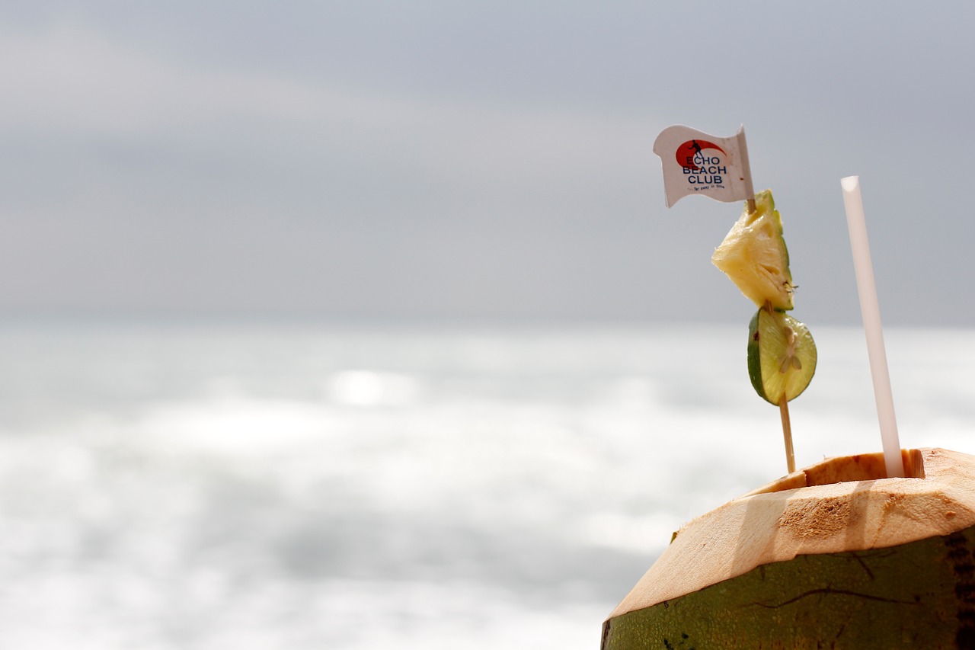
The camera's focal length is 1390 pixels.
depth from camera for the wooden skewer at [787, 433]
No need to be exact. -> 46 centimetres
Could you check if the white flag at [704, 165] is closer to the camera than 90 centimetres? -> Yes
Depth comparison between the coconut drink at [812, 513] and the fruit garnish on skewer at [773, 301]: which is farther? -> The fruit garnish on skewer
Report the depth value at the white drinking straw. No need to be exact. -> 42 centimetres
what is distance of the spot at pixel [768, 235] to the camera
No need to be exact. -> 45 centimetres
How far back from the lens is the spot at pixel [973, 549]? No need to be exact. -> 38 centimetres
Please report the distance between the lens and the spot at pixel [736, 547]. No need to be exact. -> 40 centimetres
